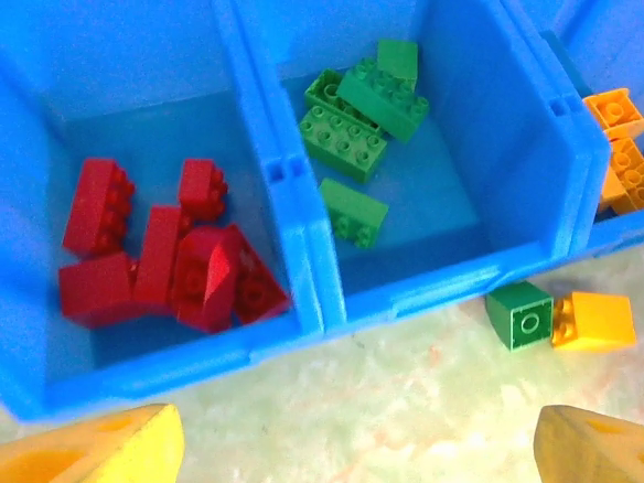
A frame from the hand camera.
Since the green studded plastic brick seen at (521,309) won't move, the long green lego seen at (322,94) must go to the right in the image to meet it.
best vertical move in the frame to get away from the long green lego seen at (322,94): down
